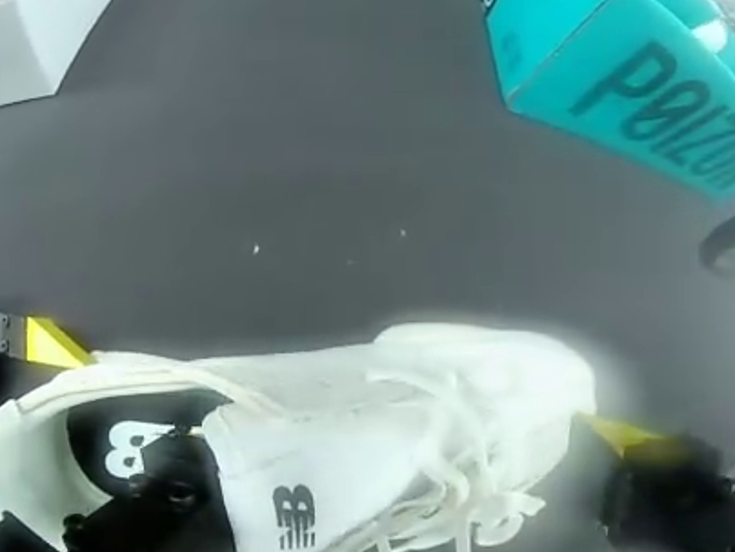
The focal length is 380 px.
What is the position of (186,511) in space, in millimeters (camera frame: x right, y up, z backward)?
(-39, -46, -61)

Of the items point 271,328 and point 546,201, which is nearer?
point 271,328

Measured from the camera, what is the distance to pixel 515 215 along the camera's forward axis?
0.852 ft

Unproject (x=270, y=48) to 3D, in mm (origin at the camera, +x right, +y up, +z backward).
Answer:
(-80, 168, -247)

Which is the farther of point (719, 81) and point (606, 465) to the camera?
point (719, 81)

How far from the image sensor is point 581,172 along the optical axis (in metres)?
0.292

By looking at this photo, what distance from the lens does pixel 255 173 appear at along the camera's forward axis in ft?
0.726

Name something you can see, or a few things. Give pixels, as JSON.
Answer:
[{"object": "laces", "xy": [450, 465]}, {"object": "tongue", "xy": [290, 498]}]

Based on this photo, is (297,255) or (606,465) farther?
(297,255)

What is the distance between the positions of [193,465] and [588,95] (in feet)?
1.105

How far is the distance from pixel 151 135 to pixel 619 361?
37.9cm

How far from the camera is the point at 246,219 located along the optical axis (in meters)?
0.213

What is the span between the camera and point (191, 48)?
0.231 meters

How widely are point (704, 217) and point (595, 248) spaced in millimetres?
253

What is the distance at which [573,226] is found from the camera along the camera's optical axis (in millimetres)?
272

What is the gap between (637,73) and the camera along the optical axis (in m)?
0.211

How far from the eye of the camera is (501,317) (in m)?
0.236

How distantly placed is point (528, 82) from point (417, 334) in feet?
0.696
